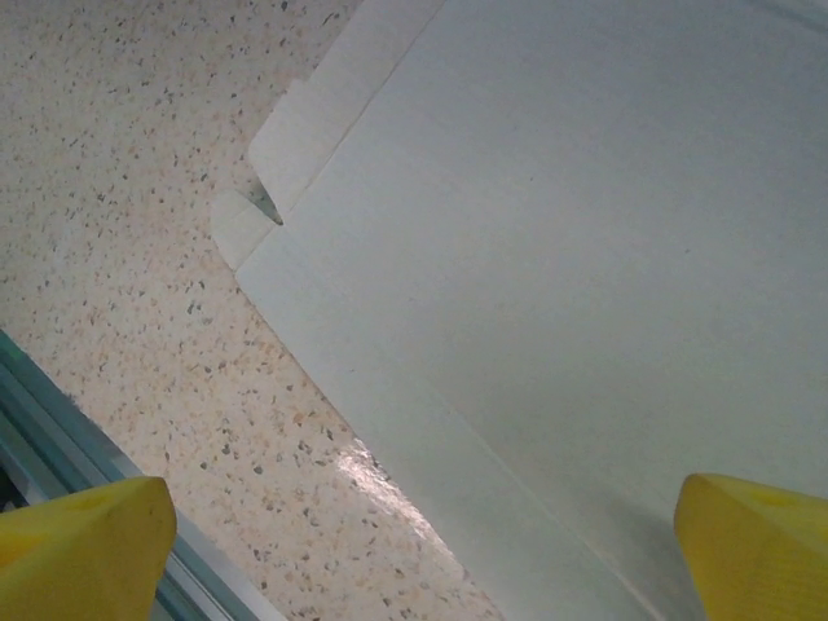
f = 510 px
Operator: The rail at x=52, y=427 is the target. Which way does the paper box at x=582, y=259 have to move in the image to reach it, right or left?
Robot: Left
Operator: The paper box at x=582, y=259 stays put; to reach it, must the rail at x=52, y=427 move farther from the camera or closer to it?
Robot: Closer
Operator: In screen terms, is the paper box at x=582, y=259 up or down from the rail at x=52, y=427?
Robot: Up
